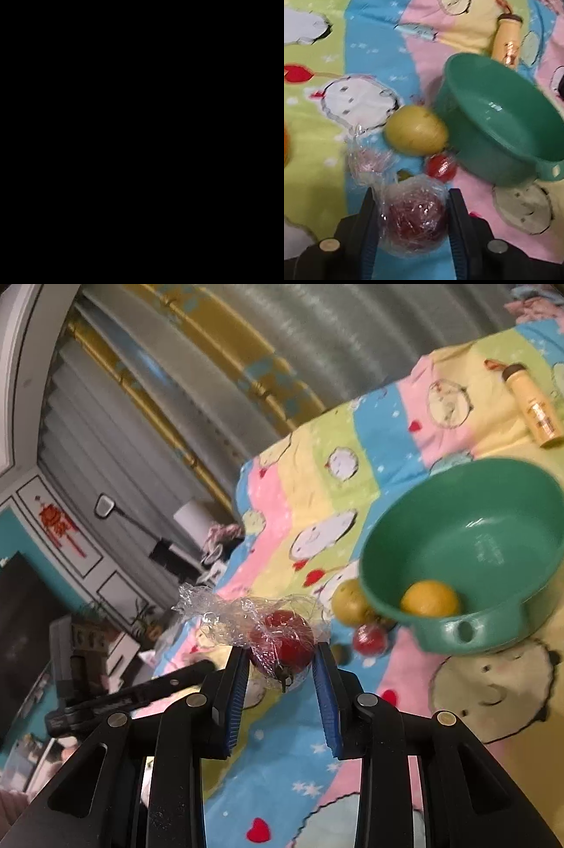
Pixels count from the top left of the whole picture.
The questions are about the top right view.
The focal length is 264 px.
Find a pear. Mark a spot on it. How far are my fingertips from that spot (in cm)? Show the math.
Where the fingertips would meet: pixel (416, 198), depth ≈ 13.1 cm
Pear: pixel (416, 130), depth ≈ 25.9 cm
Forward = object depth − fingertip depth = 25.9 − 13.1 = 12.8 cm
Right of the fingertips ≈ 0.0 cm
Down from the fingertips ≈ -3.4 cm
Straight-line distance = √(forward² + right² + down²) = √(12.8² + 0.0² + (-3.4)²) = 13.2 cm
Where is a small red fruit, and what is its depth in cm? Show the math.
Position in the image: (441, 166)
Edges: (425, 161), (455, 173)
Size in pixels = √((455 − 425)² + (173 − 161)²) = 32 px
Real size ≈ 3.3 cm
Distance = focal length × real size / size in pixels = 264 × 3.3 / 32 = 27.2 cm
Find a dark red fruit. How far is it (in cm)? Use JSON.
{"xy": [414, 220], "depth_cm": 11.0}
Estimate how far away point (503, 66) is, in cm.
40.2
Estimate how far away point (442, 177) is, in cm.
26.2
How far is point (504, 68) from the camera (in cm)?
40.4
